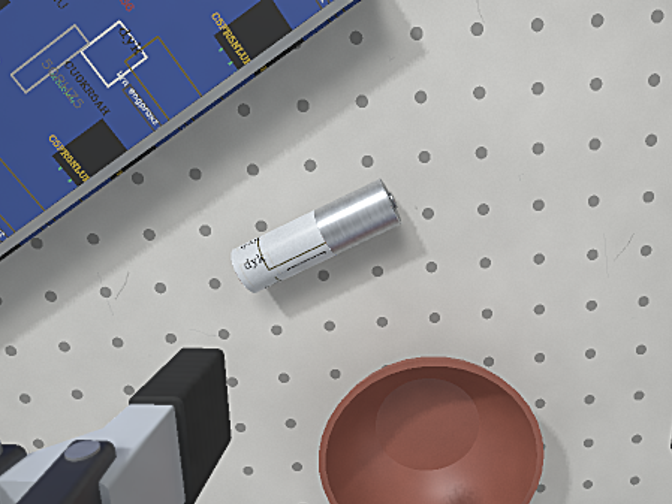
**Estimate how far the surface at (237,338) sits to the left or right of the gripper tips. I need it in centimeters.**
Left 9.1cm.

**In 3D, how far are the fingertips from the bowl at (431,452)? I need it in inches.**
5.9in.

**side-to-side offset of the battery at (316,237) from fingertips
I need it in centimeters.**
Left 4.8cm.

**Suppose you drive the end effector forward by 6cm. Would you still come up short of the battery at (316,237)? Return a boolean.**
True

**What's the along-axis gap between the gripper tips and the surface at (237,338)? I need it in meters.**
0.116m.

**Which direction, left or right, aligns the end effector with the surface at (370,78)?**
Left.

